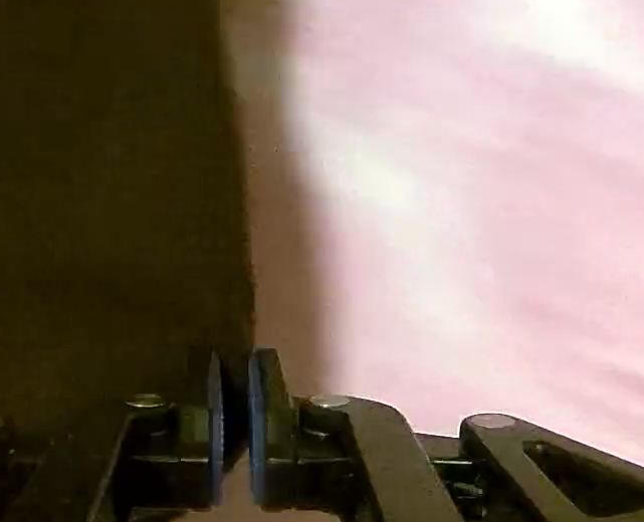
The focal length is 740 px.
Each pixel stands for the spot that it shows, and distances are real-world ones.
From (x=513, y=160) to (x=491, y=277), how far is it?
39 mm

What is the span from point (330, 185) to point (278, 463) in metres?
0.153

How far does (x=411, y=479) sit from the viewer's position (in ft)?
0.268

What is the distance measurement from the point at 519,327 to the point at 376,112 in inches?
3.24

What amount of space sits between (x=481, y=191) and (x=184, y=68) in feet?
0.342

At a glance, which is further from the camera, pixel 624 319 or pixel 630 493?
pixel 624 319

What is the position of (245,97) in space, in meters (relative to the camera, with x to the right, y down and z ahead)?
(-0.024, -0.053, 0.244)

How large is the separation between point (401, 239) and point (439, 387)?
0.155 feet

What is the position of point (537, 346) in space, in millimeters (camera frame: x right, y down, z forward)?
(68, 28, 236)

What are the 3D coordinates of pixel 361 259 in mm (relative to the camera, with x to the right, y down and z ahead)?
(12, 0, 236)

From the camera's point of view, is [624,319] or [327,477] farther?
[624,319]

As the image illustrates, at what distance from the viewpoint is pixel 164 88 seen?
0.241 meters

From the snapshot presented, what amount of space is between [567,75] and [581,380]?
0.328 ft

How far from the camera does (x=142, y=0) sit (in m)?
0.247

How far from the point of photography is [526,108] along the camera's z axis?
0.803ft

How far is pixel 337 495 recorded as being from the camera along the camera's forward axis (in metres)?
0.094

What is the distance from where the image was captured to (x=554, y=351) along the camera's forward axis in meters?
0.236

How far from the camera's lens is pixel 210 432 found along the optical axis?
0.326ft

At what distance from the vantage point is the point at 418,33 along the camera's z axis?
0.816 ft

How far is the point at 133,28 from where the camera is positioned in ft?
0.801
